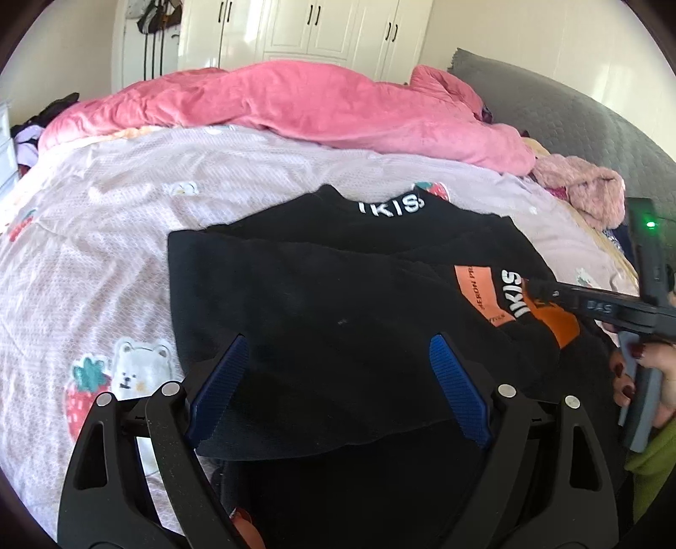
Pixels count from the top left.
* **point <218, 393> depth value:** 7.5 centimeters
* **measured distance point <218, 393> to point <288, 450>:** 4.5 centimeters
* **point <427, 109> or point <153, 241> nearer camera:** Point <153, 241>
* **point <498, 191> range from camera:** 41.8 centimeters
* **shallower of point <288, 450> and point <326, 341>:** Point <288, 450>
* **point <326, 341> to point <214, 102> dist:** 50.8 centimeters
* **depth reading for point <214, 102>:** 38.5 centimeters
